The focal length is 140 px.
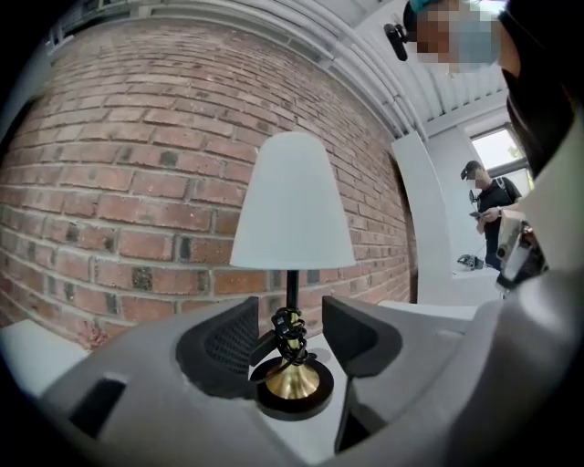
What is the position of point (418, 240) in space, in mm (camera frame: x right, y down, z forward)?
(911, 62, 799)

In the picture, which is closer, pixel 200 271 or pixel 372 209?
pixel 200 271

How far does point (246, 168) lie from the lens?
30.0cm

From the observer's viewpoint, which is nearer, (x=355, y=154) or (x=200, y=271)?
(x=200, y=271)

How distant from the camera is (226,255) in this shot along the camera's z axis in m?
0.25

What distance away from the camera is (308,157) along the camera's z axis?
14.9 cm

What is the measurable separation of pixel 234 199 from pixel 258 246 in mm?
201

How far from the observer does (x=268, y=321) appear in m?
0.27

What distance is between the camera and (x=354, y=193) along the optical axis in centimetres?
53.3

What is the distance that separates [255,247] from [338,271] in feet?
1.16

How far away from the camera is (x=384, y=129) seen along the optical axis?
1.29 meters

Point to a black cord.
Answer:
(288,330)

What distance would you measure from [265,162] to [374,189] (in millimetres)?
711

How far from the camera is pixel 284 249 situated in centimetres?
11.3

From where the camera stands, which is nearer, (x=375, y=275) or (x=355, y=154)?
(x=375, y=275)

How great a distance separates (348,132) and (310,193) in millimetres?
767

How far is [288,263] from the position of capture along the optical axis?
0.364 feet

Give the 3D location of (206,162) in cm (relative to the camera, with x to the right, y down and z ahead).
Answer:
(-18.7, -15.0, 25.1)
